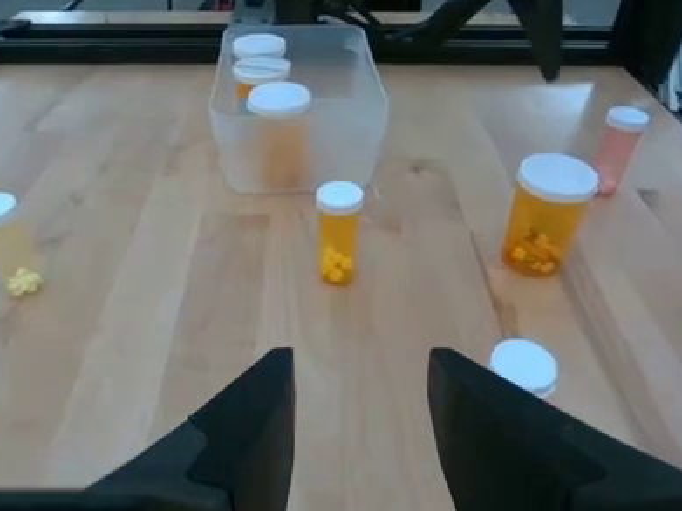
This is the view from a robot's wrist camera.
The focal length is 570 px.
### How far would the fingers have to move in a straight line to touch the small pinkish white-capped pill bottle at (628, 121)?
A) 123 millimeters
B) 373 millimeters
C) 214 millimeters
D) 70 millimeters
B

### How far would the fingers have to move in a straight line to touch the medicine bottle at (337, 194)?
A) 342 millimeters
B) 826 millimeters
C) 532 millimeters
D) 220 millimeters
D

